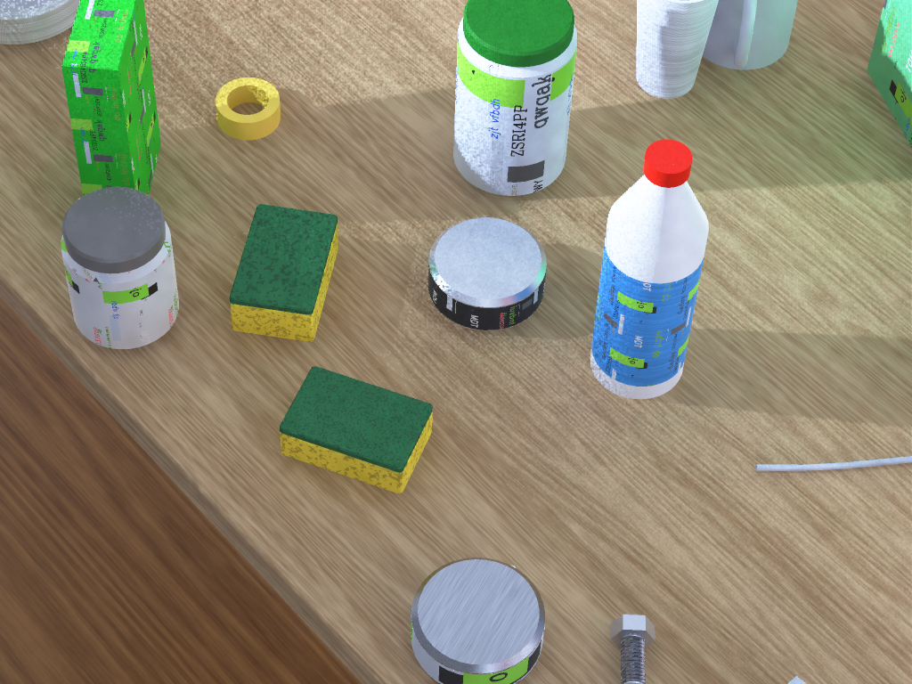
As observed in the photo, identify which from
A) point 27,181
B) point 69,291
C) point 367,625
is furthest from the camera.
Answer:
point 27,181

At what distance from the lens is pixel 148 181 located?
1.575 meters

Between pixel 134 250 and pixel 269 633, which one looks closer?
pixel 134 250

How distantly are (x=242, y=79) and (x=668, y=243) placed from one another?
0.436 meters

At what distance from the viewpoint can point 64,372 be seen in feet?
8.288

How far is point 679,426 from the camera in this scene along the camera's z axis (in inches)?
57.63

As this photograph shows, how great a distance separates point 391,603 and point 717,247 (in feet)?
1.286

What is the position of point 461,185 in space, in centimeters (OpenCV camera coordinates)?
(0.4, -11.9, 159.8)

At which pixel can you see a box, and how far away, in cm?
[112, 95], 145.0 cm

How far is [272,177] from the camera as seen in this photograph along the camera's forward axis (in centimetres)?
159.8

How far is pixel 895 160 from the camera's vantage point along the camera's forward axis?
1.627 meters

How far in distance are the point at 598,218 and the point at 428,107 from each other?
0.562 feet

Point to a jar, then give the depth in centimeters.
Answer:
[514, 93], 150.0 centimeters

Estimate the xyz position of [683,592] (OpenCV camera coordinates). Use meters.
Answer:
(0.150, 0.165, 1.380)

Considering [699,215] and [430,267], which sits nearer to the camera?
[699,215]

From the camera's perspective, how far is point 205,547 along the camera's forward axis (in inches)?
93.67

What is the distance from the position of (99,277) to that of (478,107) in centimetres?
30.4

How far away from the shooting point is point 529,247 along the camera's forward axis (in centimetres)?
151.5

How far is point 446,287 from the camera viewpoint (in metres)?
1.492
